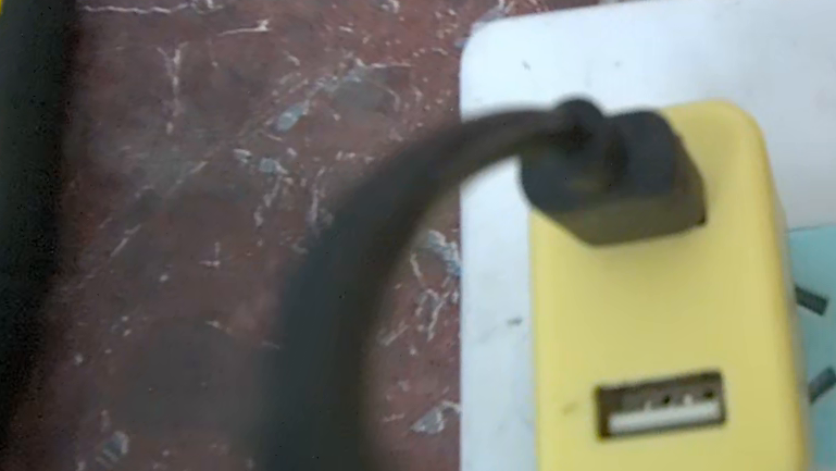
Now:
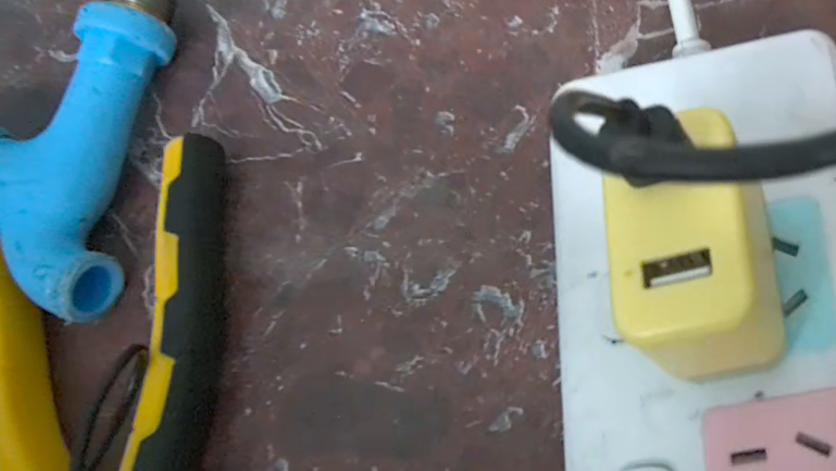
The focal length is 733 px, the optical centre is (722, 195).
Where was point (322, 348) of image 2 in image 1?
[190, 285]
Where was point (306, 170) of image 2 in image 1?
[188, 34]
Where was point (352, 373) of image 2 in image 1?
[229, 325]
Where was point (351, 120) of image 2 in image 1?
out of view
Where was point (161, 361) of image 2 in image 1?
out of view
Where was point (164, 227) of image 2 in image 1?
out of view
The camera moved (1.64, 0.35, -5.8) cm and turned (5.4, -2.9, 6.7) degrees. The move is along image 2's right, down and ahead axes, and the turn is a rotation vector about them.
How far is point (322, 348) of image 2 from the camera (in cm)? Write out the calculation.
Same point in image 1: (190, 285)
Lens distortion: small, but non-square pixels can throw off triangulation
Depth by eye ≈ 21.9 cm
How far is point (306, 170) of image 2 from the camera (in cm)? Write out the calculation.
Same point in image 1: (188, 34)
Lens distortion: small, but non-square pixels can throw off triangulation
Depth by eye ≈ 24.1 cm
